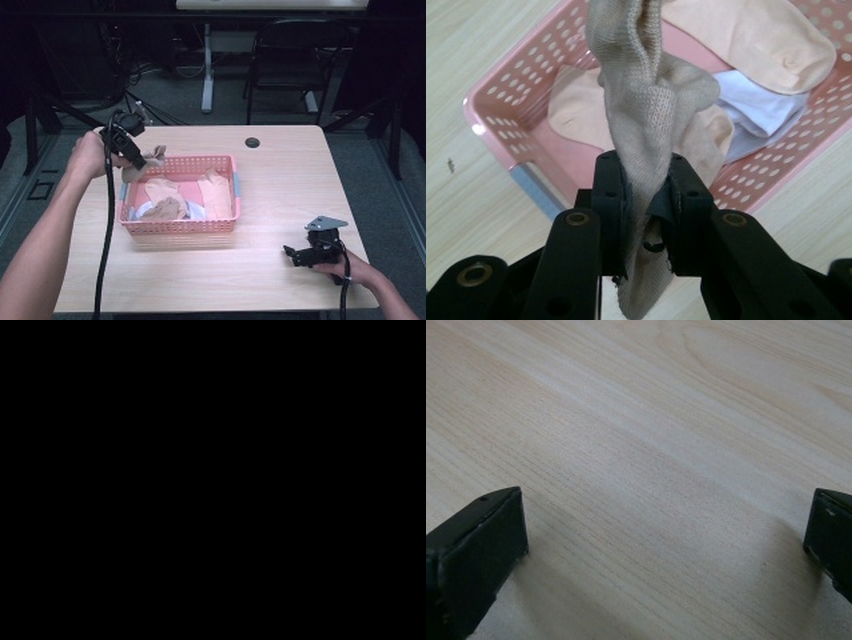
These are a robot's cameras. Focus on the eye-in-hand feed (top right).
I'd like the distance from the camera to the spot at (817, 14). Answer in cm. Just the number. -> 27
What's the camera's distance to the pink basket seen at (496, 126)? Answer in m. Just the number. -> 0.22
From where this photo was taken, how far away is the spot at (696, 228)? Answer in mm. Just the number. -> 80
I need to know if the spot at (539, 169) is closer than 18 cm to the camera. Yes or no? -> No.
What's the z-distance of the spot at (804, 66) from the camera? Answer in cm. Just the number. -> 29
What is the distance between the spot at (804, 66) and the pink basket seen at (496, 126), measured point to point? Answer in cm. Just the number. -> 29
